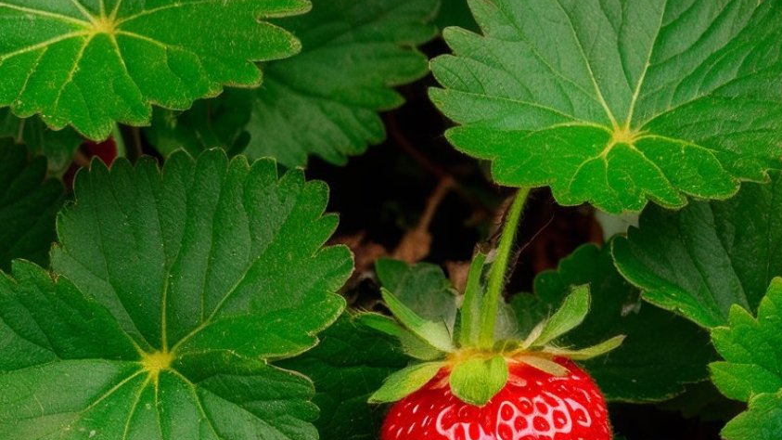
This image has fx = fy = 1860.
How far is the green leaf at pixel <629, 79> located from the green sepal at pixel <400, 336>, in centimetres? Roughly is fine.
5 cm

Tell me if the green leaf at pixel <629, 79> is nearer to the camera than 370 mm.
Yes

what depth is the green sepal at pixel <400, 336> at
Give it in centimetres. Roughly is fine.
24 cm

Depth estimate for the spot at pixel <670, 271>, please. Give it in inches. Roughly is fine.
10 in

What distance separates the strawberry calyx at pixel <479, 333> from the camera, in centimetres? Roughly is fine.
24 cm

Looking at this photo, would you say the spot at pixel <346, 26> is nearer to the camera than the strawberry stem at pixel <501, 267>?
No

